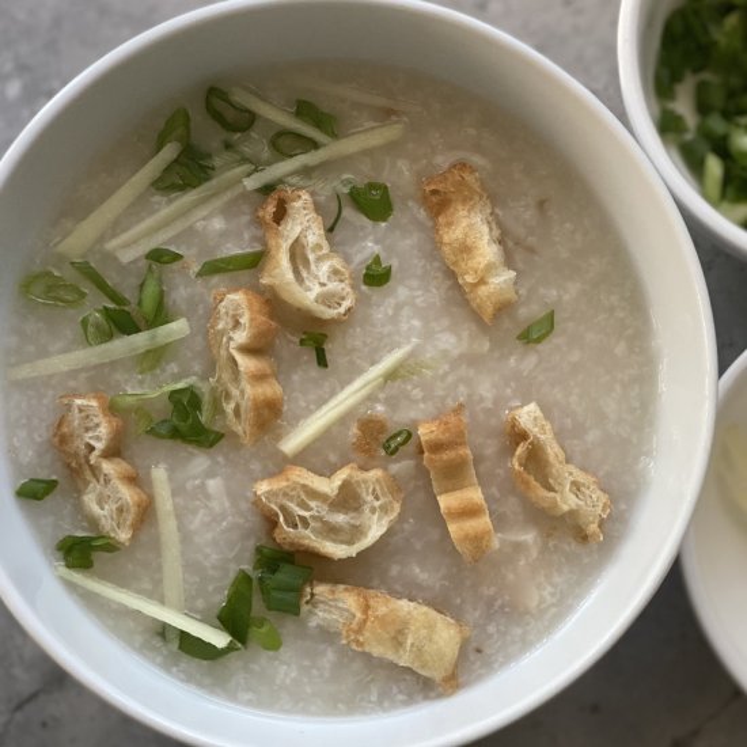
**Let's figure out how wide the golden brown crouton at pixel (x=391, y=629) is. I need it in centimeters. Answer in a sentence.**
Width-wise, the golden brown crouton at pixel (x=391, y=629) comes in at 1.4 cm.

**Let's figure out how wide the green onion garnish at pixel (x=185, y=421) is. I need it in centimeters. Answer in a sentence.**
Width-wise, the green onion garnish at pixel (x=185, y=421) comes in at 1.1 cm.

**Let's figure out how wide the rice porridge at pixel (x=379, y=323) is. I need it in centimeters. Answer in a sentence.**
Width-wise, the rice porridge at pixel (x=379, y=323) comes in at 15.2 cm.

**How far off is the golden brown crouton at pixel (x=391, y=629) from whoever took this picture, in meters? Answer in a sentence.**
The range from the camera to the golden brown crouton at pixel (x=391, y=629) is 0.402 m.

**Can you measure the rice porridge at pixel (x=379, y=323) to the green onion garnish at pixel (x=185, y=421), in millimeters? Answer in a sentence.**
Between the rice porridge at pixel (x=379, y=323) and the green onion garnish at pixel (x=185, y=421), the distance is 51 mm.

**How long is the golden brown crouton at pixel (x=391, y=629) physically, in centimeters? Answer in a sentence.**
Physically, the golden brown crouton at pixel (x=391, y=629) is about 3.6 cm in length.

